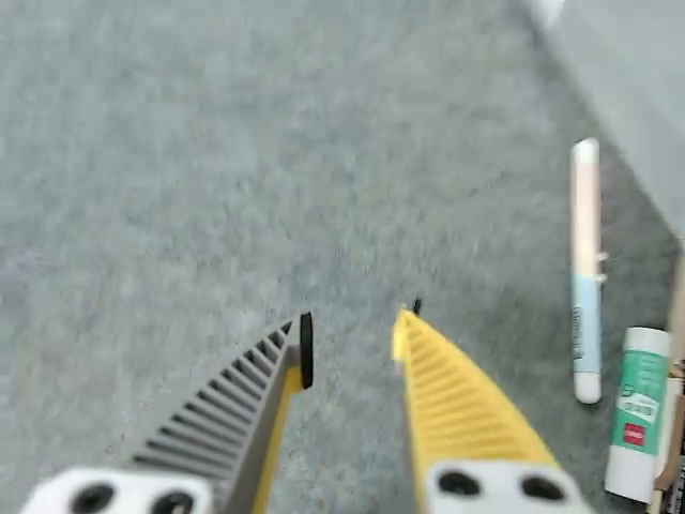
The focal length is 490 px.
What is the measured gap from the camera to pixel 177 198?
28.2 centimetres

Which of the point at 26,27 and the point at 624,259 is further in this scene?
the point at 26,27

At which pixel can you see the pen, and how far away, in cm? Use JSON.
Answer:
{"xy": [585, 269], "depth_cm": 26.3}

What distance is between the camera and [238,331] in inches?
10.40

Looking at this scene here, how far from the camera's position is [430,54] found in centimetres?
30.1

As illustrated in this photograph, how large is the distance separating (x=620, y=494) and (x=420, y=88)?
0.242 m

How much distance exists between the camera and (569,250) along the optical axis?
0.895ft

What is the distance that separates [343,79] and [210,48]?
0.085 m

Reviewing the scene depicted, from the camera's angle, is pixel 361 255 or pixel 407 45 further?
pixel 407 45

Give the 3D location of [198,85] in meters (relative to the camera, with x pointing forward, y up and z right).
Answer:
(0.298, 0.102, -0.081)

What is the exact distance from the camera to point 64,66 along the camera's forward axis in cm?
30.1

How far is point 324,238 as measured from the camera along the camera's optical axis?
0.276 meters

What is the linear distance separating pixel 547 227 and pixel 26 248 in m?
0.295

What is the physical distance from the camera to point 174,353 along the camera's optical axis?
26.2 cm

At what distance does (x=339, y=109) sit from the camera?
293mm

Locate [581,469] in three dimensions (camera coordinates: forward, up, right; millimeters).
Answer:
(247, -110, 127)

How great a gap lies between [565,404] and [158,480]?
23.9cm
